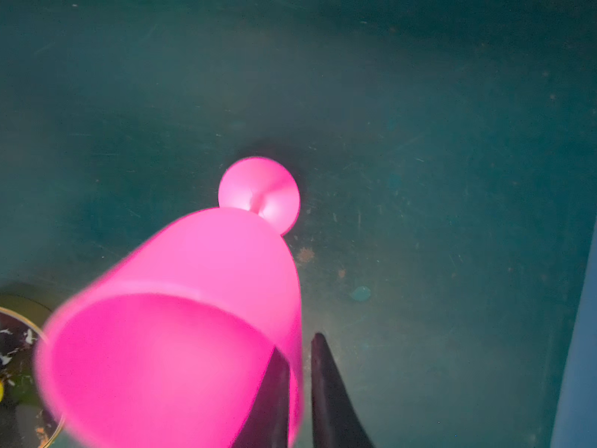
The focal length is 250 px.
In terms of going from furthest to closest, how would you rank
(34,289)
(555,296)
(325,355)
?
(555,296), (34,289), (325,355)

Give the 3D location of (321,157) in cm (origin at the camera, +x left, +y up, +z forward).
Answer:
(-2.2, 6.1, 24.2)

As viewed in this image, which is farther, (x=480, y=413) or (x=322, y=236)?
(x=480, y=413)

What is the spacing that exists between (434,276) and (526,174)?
0.13m

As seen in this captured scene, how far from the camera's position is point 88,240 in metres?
0.24

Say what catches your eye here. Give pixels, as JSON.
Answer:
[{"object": "pink wine glass", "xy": [207, 295]}]

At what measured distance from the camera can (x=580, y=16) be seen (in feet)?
0.75

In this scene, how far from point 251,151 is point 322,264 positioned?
0.415 ft

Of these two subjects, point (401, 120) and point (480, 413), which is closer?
point (401, 120)

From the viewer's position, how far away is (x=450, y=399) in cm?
28.7

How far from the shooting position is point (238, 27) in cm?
21.9

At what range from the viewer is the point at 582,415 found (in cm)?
30.6

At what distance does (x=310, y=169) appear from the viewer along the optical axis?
243mm

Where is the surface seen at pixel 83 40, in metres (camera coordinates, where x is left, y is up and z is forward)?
(0.196, 0.156, 0.215)

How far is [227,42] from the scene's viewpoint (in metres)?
0.22

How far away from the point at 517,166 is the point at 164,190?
347 mm

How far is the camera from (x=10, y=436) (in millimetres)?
255

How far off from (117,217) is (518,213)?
39.8 cm
